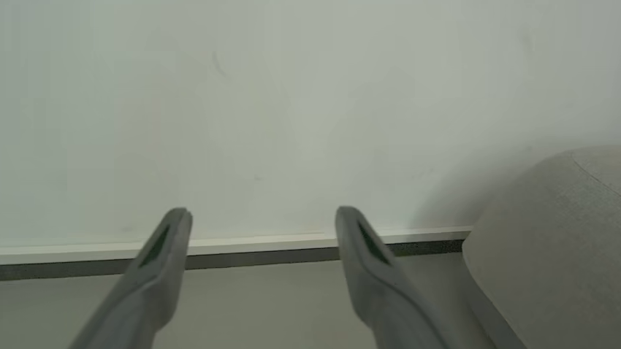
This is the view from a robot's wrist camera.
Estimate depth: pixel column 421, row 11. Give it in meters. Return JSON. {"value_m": 0.426}
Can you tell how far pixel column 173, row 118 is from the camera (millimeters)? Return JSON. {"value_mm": 395}
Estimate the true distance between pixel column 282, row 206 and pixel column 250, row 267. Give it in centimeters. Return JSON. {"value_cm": 12.3}
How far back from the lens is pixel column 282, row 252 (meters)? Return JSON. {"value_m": 0.599}
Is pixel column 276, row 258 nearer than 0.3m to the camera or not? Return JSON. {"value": false}
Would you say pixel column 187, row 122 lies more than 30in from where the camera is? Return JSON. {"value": false}
